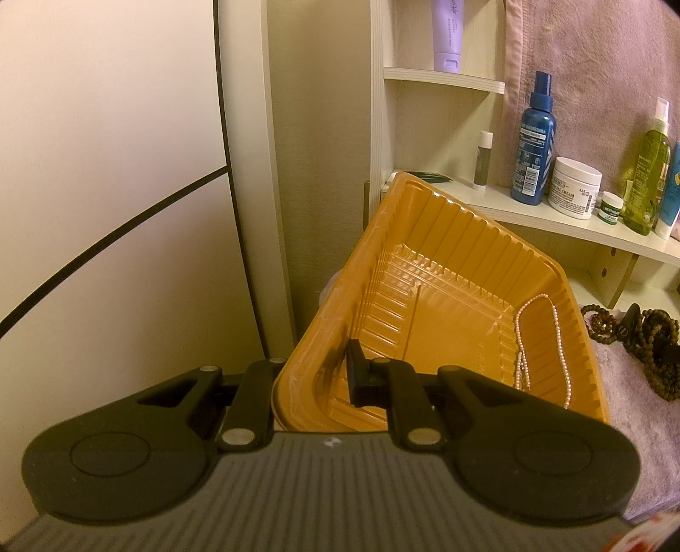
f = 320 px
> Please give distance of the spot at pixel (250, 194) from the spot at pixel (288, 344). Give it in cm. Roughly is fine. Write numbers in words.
Thirty-two centimetres
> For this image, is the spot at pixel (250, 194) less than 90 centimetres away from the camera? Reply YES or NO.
YES
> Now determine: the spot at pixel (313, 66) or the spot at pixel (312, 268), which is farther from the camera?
The spot at pixel (312, 268)
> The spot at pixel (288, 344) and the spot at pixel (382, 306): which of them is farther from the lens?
The spot at pixel (288, 344)
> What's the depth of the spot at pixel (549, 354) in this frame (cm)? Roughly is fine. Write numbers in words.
Twenty-two centimetres
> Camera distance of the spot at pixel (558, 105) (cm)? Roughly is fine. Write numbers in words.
Twenty-seven centimetres
